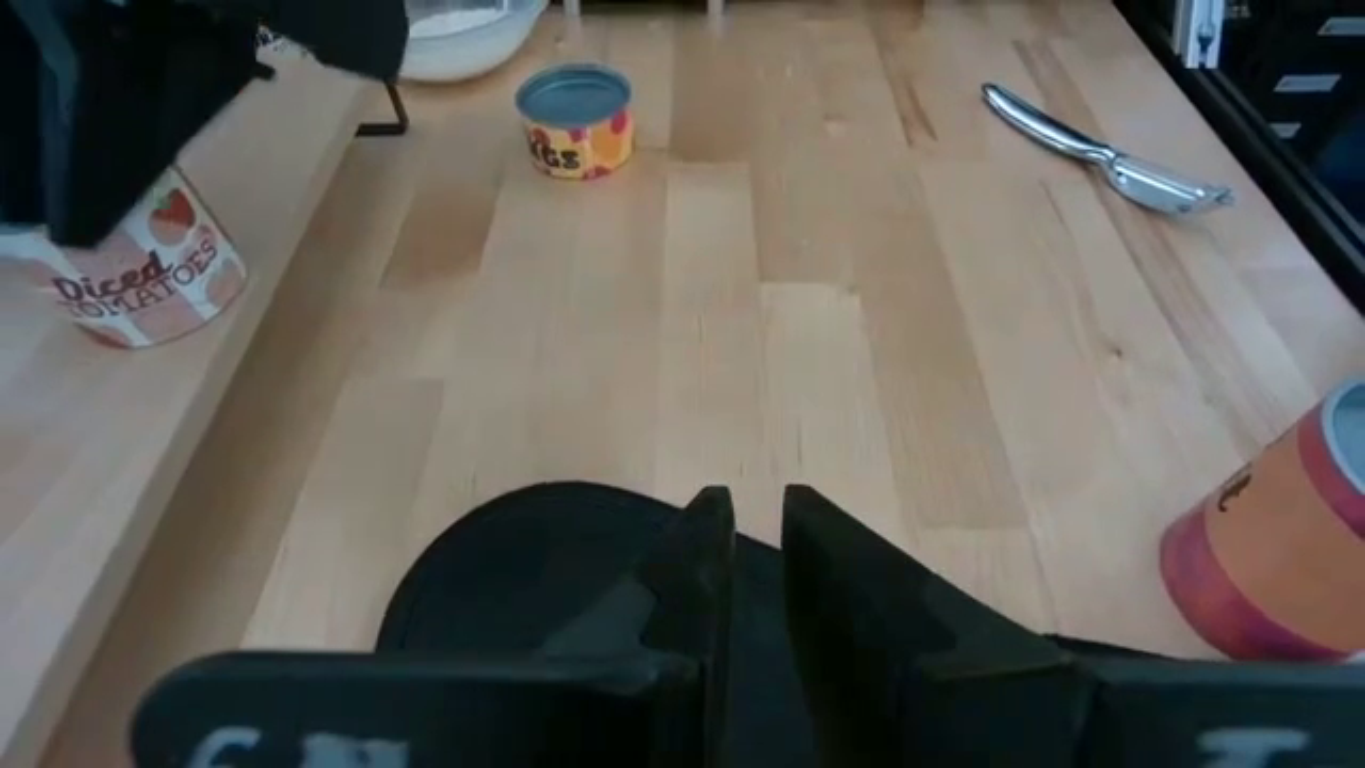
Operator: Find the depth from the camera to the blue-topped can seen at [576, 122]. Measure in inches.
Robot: 14.4 in
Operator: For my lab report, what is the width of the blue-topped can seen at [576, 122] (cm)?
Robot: 5.7 cm
